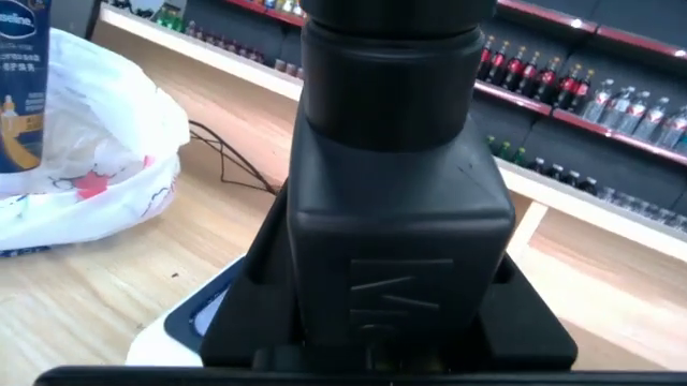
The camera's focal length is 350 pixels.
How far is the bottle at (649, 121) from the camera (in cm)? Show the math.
Physical size: about 22.2 cm
Opposite edges: (639, 139), (665, 97)
Size in pixels = sqrt((665 - 639)^2 + (139 - 97)^2) = 49 px
Depth = focal length * physical size / size in pixels = 350 * 22.2 / 49 = 158.6 cm
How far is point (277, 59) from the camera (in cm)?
202.7
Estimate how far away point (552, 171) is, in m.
1.67
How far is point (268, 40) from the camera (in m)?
2.02
